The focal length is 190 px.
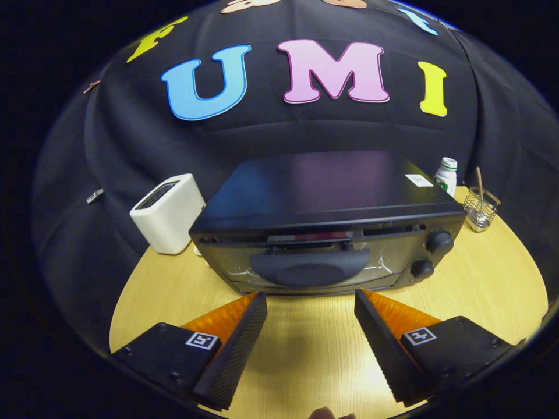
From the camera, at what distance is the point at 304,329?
0.785ft

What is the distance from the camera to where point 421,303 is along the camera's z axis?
21.7 cm

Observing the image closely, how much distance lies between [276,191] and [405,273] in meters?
0.230

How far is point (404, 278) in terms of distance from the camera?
22.7 centimetres

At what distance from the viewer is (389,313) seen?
8.7cm

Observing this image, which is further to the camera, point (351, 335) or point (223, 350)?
point (351, 335)

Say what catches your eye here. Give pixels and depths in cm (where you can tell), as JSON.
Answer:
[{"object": "white toaster", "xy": [167, 213], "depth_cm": 40.9}, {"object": "closed toaster oven", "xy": [329, 221], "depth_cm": 17.4}, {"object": "wooden table", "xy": [492, 279]}]

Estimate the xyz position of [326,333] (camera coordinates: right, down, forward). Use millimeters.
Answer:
(62, 216, 224)

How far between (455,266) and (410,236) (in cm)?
24.8

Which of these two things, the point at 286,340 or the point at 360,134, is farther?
the point at 360,134

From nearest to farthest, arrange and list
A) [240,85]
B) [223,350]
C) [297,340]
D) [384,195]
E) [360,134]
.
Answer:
[223,350]
[384,195]
[297,340]
[240,85]
[360,134]

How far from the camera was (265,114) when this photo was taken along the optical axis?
551 millimetres

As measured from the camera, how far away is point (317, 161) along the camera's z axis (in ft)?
1.007

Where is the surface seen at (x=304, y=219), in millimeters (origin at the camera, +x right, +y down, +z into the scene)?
(24, 11, 183)

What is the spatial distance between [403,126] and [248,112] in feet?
1.826

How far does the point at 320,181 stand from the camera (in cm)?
24.4

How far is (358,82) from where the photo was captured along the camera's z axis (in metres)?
0.456

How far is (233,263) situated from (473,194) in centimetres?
60.9
